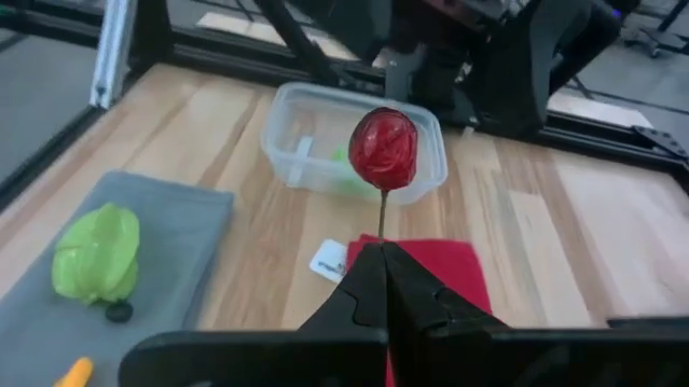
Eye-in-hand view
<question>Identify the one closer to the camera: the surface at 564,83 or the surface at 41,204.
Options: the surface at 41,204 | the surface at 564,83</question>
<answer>the surface at 564,83</answer>
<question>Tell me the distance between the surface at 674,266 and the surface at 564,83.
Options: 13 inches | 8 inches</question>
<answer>13 inches</answer>
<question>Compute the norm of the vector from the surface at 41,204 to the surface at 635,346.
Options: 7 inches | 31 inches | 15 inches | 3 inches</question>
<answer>15 inches</answer>
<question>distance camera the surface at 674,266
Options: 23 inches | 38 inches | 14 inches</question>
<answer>14 inches</answer>
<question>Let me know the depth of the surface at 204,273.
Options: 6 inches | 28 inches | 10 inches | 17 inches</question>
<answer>10 inches</answer>
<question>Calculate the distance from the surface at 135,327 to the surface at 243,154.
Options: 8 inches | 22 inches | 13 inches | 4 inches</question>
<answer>8 inches</answer>
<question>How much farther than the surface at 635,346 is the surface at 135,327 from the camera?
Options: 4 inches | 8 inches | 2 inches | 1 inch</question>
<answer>8 inches</answer>
